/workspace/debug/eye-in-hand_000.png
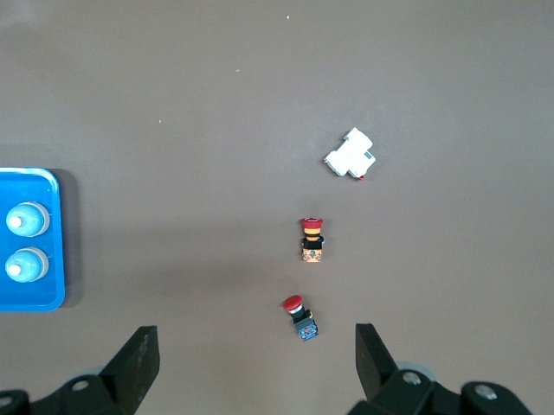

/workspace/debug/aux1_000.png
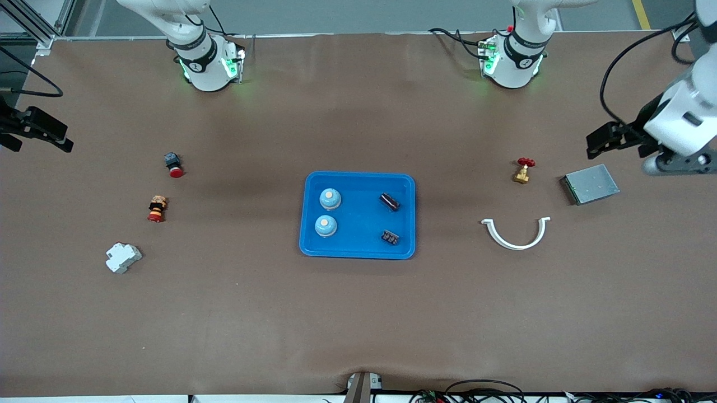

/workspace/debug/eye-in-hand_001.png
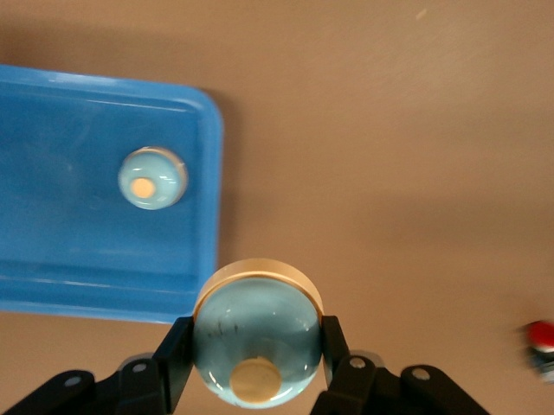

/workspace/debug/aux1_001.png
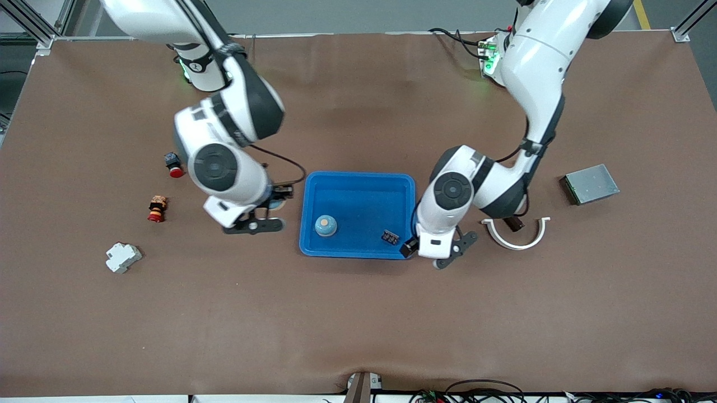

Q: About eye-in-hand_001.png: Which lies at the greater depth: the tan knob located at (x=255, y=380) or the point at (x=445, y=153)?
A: the point at (x=445, y=153)
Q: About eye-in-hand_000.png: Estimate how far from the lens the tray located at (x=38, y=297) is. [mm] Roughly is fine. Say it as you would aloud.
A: six hundred twenty-three millimetres
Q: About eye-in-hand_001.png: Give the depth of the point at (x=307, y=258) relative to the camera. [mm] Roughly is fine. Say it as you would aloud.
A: three hundred ninety-four millimetres
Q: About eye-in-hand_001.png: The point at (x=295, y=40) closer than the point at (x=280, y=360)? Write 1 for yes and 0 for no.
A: 0
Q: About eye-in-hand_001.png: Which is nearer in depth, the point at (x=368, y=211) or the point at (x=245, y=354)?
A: the point at (x=245, y=354)
